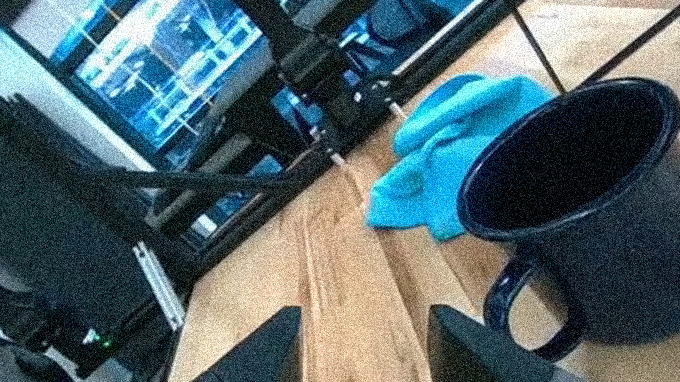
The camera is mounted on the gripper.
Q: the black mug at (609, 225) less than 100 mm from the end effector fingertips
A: No
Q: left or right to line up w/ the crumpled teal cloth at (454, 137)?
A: Right
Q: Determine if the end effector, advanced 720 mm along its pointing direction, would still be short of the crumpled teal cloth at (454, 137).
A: No
